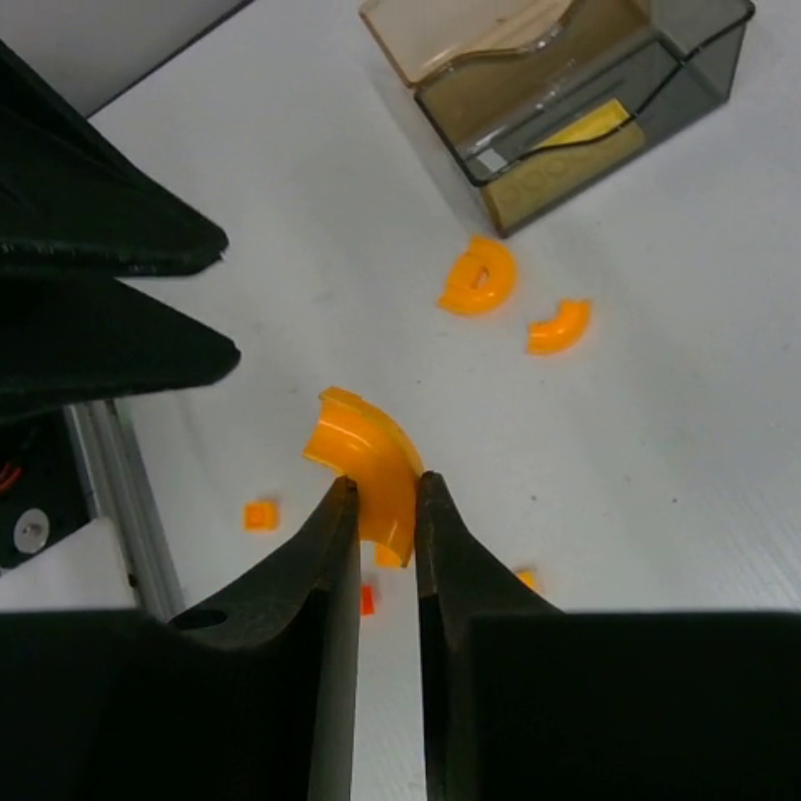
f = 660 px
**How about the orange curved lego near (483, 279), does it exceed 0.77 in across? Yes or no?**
Yes

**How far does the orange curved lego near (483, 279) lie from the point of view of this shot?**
39.2 cm

